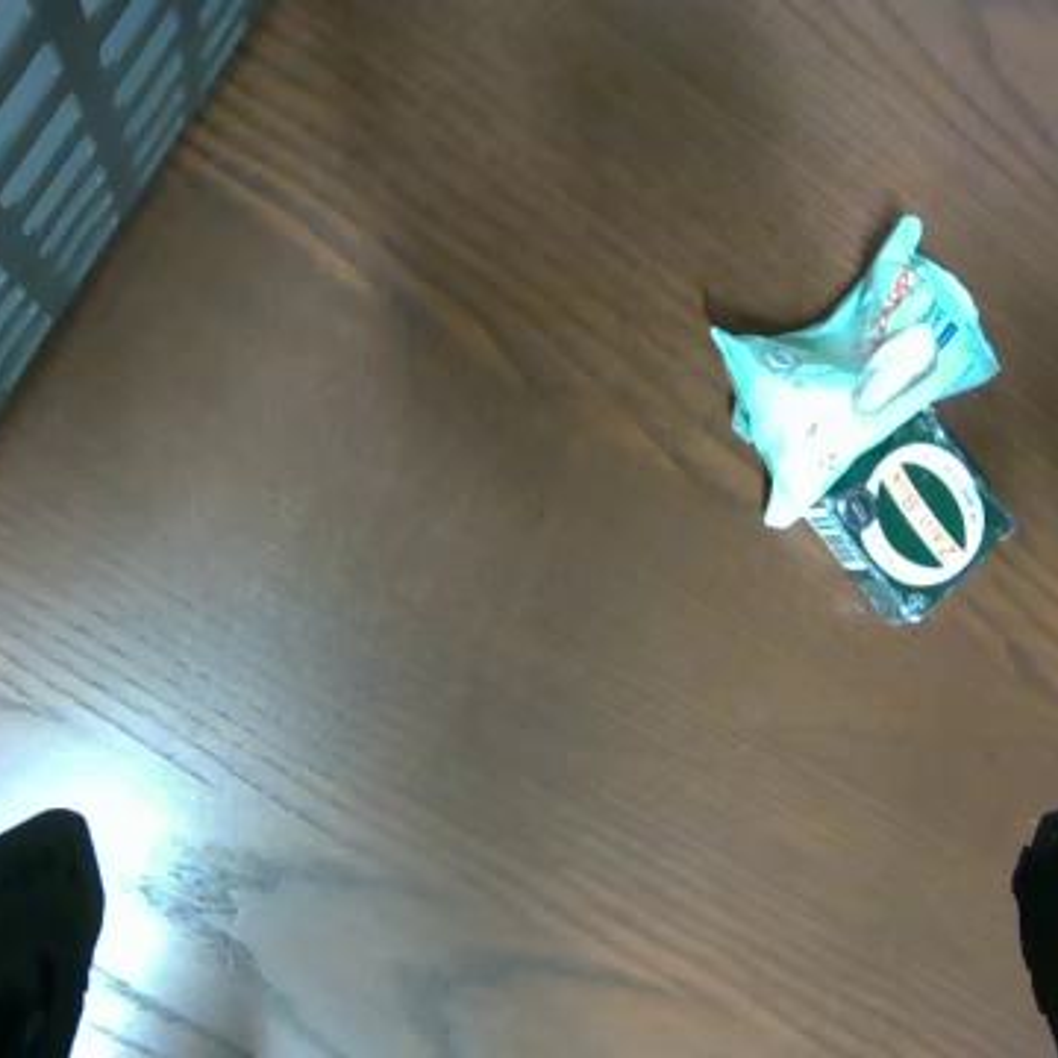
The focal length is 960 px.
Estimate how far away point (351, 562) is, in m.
0.347
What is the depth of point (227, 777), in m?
0.337
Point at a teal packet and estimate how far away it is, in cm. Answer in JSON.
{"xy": [833, 380], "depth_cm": 35.0}
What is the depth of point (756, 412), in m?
0.353
